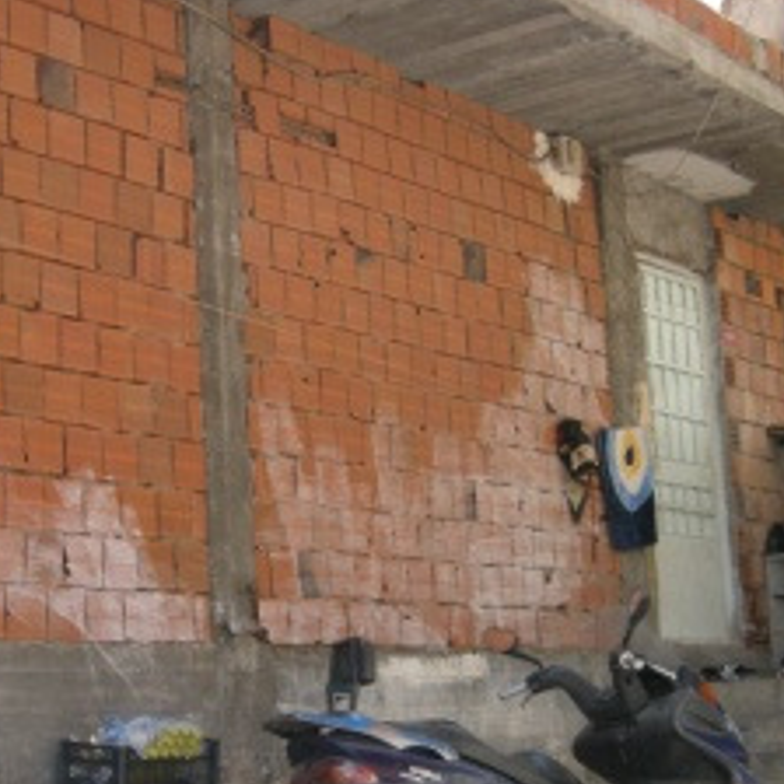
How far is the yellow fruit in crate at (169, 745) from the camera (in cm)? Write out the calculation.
Edges: (145, 746), (202, 746)
True size ≈ 23.8 cm
Size in the image = 202 − 145 = 57 px
Focal length ≈ 1780 px
Depth = focal length × true size ÷ size in the image = 1780 × 23.8 ÷ 57 = 743.2 cm
